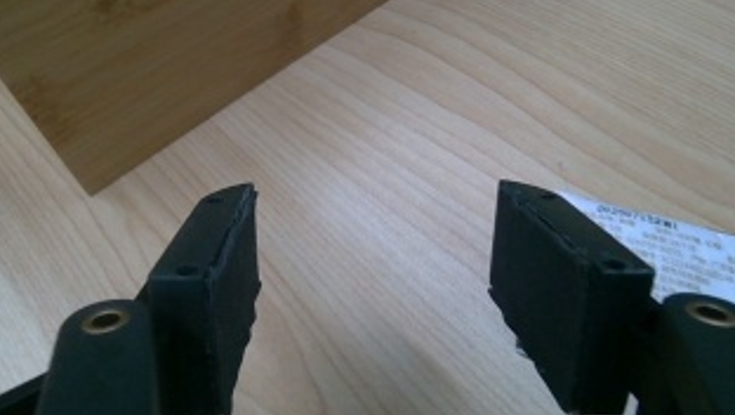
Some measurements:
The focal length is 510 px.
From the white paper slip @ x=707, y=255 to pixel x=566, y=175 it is 4.1 centimetres.
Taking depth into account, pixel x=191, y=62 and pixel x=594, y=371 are 13.0 centimetres apart.
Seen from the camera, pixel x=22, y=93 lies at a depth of 11.5 centimetres.
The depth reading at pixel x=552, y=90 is 17.9 centimetres.
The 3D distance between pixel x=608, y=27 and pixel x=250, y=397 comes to 18.1 centimetres.
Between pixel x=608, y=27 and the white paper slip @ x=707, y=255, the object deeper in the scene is pixel x=608, y=27.
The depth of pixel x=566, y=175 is 16.0 centimetres.
